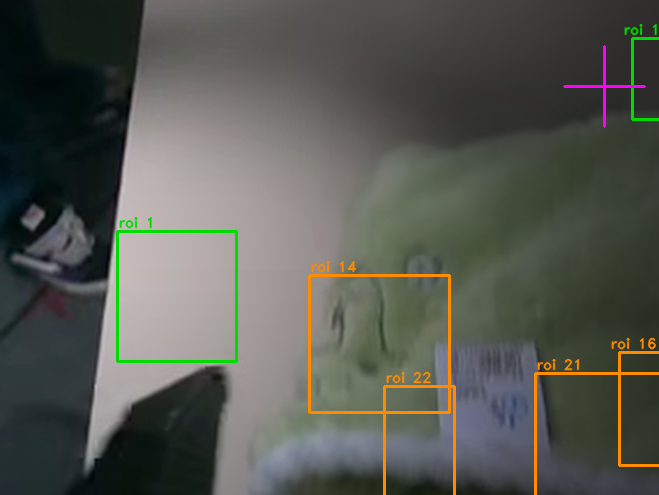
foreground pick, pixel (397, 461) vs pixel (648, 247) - Pixel (397, 461).
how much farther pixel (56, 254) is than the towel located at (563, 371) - 1206 mm.
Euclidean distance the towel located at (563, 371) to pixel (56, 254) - 1302 mm.
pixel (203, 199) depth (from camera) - 365 mm.
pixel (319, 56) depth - 383 mm.
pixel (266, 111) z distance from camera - 378 mm.
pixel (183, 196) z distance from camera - 369 mm.
